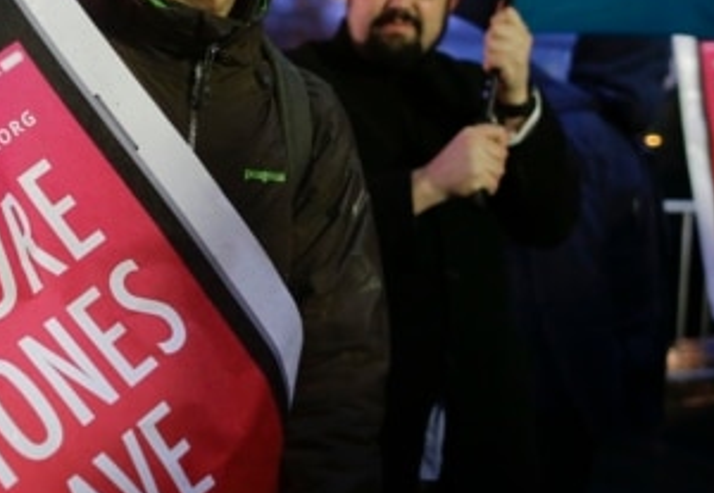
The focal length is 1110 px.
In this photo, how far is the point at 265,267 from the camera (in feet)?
4.76

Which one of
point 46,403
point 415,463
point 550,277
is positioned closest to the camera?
point 46,403

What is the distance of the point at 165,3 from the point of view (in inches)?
63.2

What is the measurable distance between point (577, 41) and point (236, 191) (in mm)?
2963

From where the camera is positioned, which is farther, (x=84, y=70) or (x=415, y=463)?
(x=415, y=463)

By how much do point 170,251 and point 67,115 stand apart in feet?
0.66

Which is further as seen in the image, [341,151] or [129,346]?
[341,151]

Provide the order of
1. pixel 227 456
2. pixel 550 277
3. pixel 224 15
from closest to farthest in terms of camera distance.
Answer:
pixel 227 456 → pixel 224 15 → pixel 550 277

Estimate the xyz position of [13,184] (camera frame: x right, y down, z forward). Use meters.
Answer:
(-0.36, -0.07, 1.15)

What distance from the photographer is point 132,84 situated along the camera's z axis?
51.2 inches

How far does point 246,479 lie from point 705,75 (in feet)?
10.5

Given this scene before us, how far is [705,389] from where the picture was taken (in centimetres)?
738

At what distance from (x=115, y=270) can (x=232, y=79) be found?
55 cm

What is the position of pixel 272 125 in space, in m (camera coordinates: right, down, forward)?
(-0.13, -0.19, 1.72)

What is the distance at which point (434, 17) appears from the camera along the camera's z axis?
100 inches

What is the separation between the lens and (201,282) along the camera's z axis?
1336 millimetres

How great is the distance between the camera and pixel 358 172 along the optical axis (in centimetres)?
189

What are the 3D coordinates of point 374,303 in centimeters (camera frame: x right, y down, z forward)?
(3, 9, 182)

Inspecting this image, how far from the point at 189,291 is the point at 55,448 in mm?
271

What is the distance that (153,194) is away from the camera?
4.25ft

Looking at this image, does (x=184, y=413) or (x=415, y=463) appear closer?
(x=184, y=413)

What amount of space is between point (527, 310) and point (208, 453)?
6.73 ft

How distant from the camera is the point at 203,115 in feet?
5.41
